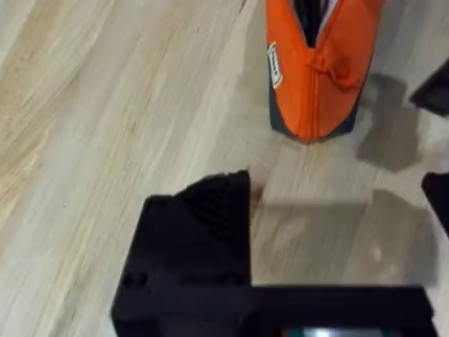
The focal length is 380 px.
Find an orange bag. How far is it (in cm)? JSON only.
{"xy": [317, 74], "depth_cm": 28.1}
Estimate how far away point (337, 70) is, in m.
0.287
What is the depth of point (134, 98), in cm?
39.0
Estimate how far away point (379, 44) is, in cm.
37.3
